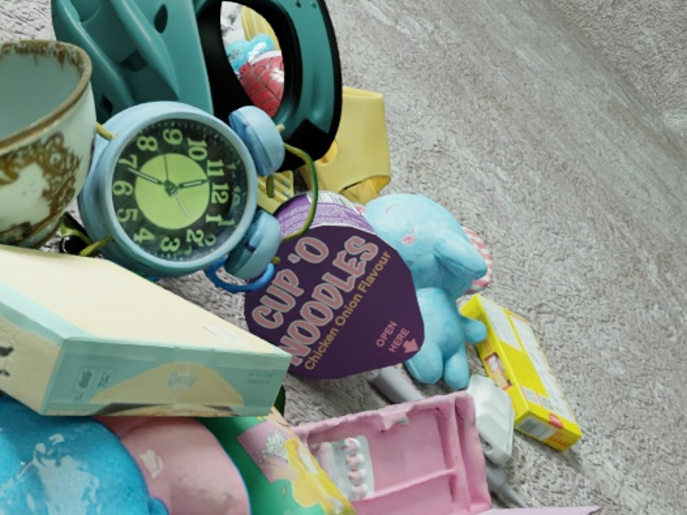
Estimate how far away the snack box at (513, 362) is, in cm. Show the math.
Edges: (477, 293), (557, 449)
Real size ≈ 16.2 cm
Size in pixels = √((557 − 477)² + (449 − 293)²) = 175 px
Focal length ≈ 1200 px
Depth = focal length × real size ÷ size in pixels = 1200 × 16.2 ÷ 175 = 111.1 cm
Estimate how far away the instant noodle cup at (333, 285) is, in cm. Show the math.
Edges: (329, 192), (329, 379)
Real size ≈ 14.1 cm
Size in pixels = 379 − 192 = 187 px
Depth = focal length × real size ÷ size in pixels = 1200 × 14.1 ÷ 187 = 90.5 cm
